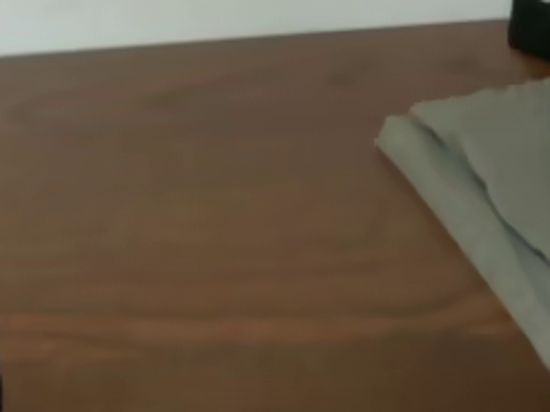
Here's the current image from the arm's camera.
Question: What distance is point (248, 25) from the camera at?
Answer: The camera is 605 millimeters from point (248, 25).

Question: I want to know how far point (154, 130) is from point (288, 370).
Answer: It's about 236 millimeters.

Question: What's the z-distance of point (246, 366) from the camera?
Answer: Looks like 323 millimeters.

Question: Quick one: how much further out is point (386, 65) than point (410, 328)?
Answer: Approximately 211 millimeters.

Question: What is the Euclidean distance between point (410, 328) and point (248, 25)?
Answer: Approximately 358 millimeters.

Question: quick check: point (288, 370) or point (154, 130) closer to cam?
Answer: It looks like point (288, 370) is nearer.

